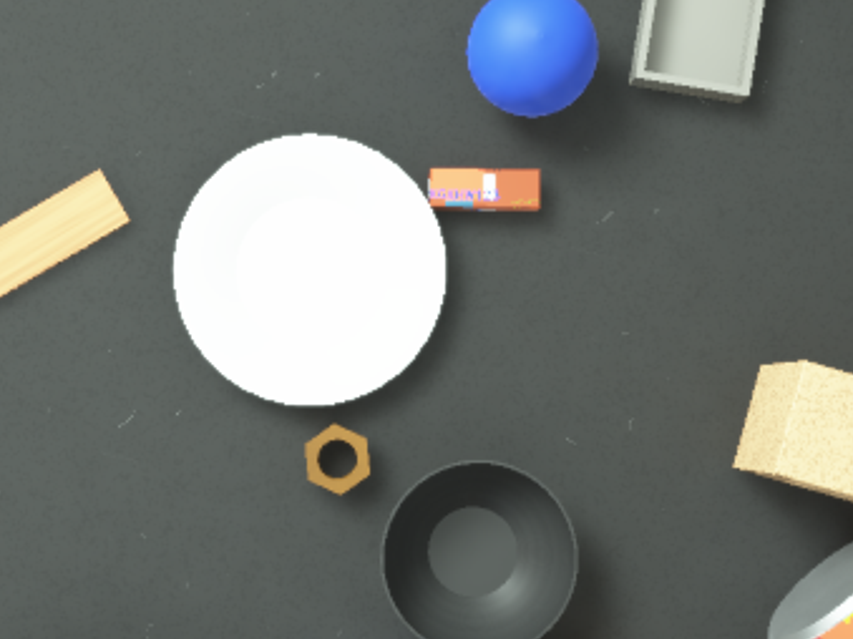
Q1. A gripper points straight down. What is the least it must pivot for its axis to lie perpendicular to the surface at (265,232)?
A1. 1 deg

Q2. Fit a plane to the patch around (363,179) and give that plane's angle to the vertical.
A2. 69 deg

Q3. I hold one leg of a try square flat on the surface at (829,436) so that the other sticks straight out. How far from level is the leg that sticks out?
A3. 90 deg

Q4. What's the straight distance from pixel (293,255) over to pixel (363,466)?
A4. 0.118 m

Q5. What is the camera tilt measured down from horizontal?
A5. 85 deg

